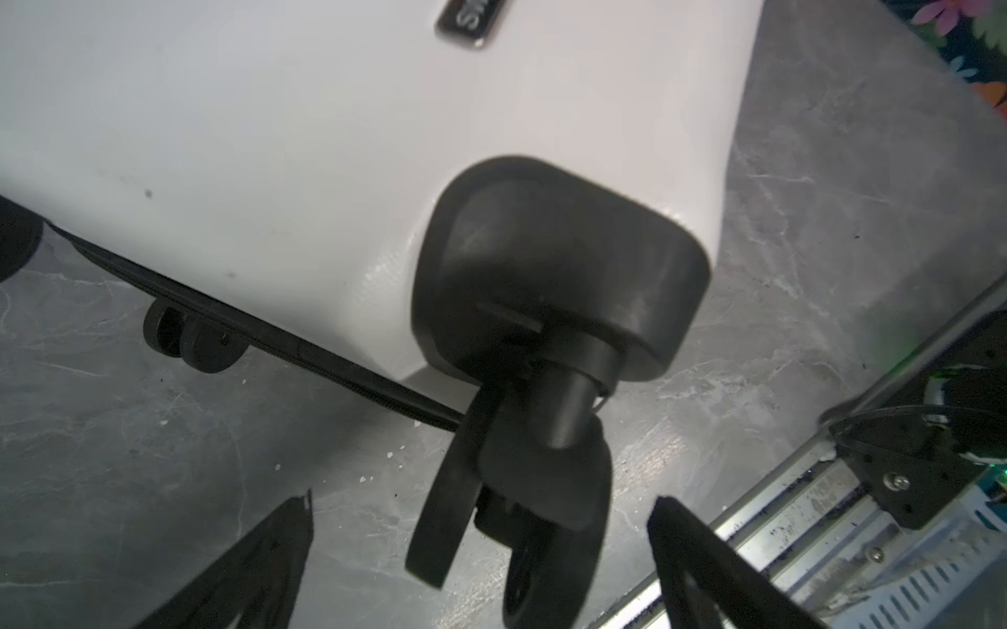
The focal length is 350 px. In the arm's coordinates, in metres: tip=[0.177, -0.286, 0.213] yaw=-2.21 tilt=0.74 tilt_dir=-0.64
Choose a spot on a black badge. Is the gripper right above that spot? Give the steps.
Black badge: at (471, 19)
Spot straight below the gripper: (480, 457)
Offset right in the image ≈ -0.002 m
Offset up in the image ≈ 0.120 m
Image right, in the arm's axes = (cos(yaw), sin(yaw)) = (cos(-2.21), sin(-2.21)) = (-0.597, -0.803)
Image up, in the arm's axes = (-sin(yaw), cos(yaw)) = (0.803, -0.597)
Move = offset right * image right + offset up * image up = -0.002 * (-0.597, -0.803) + 0.120 * (0.803, -0.597) = (0.098, -0.070) m
Target = tip + move = (0.177, -0.286) + (0.098, -0.070) = (0.275, -0.356) m
Length of the move = sqrt(0.098^2 + (-0.070)^2) = 0.120 m
Lined up (within 0.02 m)? 0.120 >= 0.02, so no
